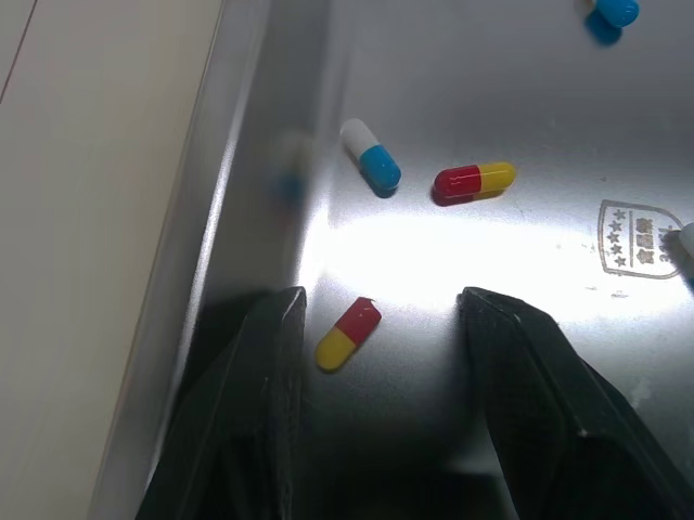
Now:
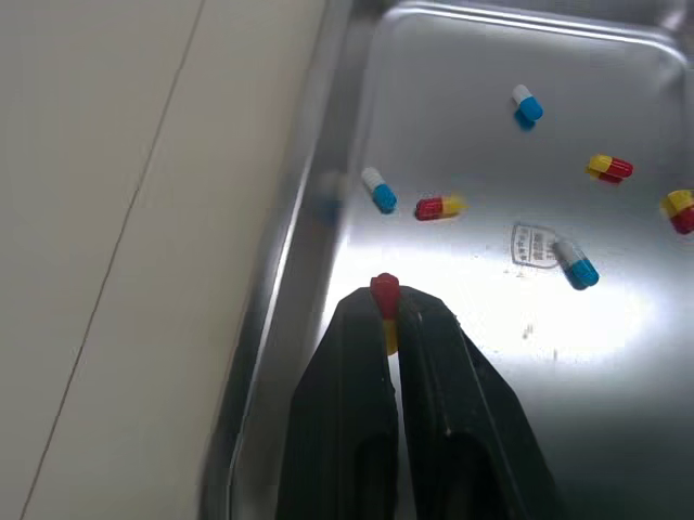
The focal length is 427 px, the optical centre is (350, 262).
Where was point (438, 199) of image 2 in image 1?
[472, 170]
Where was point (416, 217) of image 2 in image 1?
[436, 199]
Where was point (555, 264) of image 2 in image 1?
[676, 272]
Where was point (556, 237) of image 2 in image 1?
[675, 223]
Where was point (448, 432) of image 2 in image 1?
on the gripper
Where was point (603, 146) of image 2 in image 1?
out of view
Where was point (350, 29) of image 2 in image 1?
out of view
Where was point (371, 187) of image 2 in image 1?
[356, 153]
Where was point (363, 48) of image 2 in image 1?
out of view
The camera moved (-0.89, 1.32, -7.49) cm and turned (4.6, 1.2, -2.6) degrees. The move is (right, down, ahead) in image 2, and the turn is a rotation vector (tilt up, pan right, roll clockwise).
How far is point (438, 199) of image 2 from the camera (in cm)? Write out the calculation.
Match in image 1: (472, 170)
Lens distortion: small
Without the rotation = (472, 170) rotated by (-4.6, -1.2, 2.6) degrees = (464, 211)
Disparity in x = 464 - 438 = 26 px
Pixels from centre = 464 - 350 = 114 px
Depth = (focal length · move right - pixels from centre · move ahead) / disparity = (427 · (-0.89) - 114 · (-7.49)) / 26 = (-380.03 - (-853.86)) / 26 = 473.83 / 26 = 18.2 cm
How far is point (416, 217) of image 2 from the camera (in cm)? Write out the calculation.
Match in image 1: (436, 199)
Lens distortion: small
Without the rotation = (436, 199) rotated by (-4.6, -1.2, 2.6) degrees = (428, 238)
Disparity in y = 238 - 217 = 21 px
Pixels from centre = 238 - 262 = -24 px
Depth = (focal length · move down - pixels from centre · move ahead) / disparity = (427 · 1.32 - (-24) · (-7.49)) / 21 = (563.64 - 179.76) / 21 = 383.88 / 21 = 18.3 cm
